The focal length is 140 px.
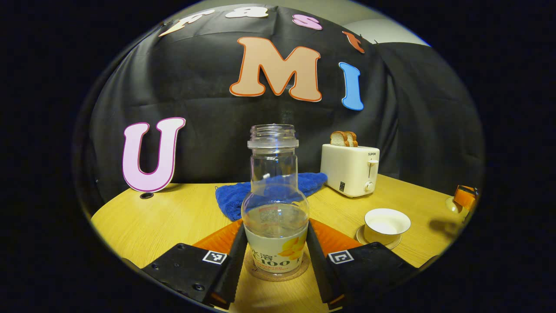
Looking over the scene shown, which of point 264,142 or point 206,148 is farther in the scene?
point 206,148

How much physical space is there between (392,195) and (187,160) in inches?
28.41

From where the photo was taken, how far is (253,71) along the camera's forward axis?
0.40 m

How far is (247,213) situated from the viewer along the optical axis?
0.11 metres

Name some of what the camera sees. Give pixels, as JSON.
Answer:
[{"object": "uncapped clear water bottle", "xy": [276, 217]}, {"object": "white teacup", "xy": [387, 222]}, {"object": "round cork coaster", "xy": [278, 278]}]

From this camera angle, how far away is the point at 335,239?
3.55 inches

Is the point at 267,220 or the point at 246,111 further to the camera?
the point at 246,111

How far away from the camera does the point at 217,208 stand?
303 millimetres

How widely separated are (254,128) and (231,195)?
253mm

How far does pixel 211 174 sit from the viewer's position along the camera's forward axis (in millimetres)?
454

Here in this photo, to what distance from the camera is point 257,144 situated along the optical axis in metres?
0.10

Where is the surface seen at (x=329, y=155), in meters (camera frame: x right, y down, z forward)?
(0.174, -0.014, 0.438)

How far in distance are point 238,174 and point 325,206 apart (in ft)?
1.04

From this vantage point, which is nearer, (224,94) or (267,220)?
(267,220)

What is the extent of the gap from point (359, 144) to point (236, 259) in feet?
2.38

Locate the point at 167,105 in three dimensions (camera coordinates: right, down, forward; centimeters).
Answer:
(-38.7, -21.8, 34.3)

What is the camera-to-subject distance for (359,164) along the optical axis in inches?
12.76

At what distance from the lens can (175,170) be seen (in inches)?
16.14
